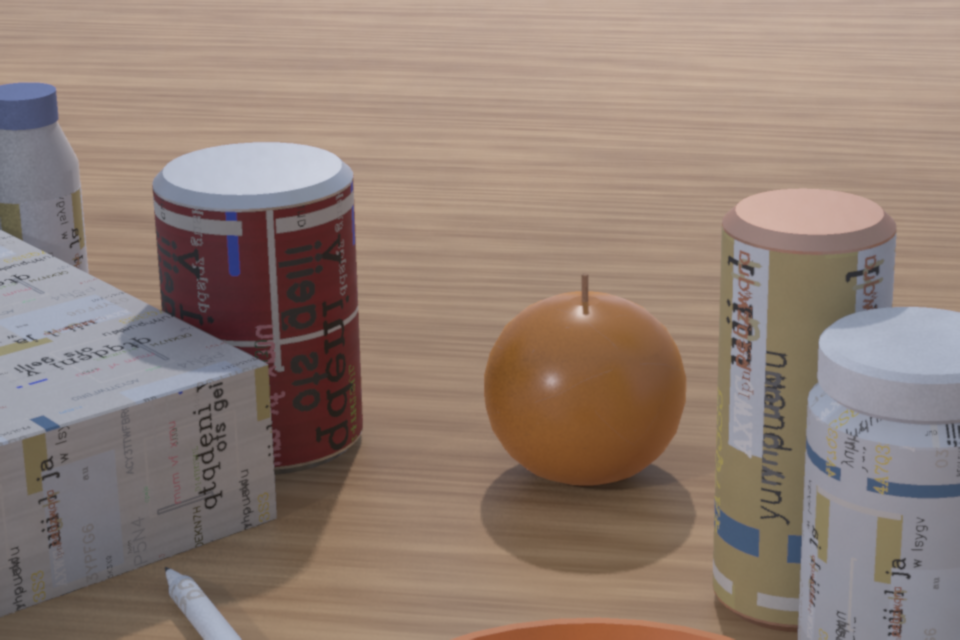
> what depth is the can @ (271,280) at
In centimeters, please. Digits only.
76.5
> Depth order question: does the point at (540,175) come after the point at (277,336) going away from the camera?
Yes.
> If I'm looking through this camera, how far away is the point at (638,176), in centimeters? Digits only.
113.9
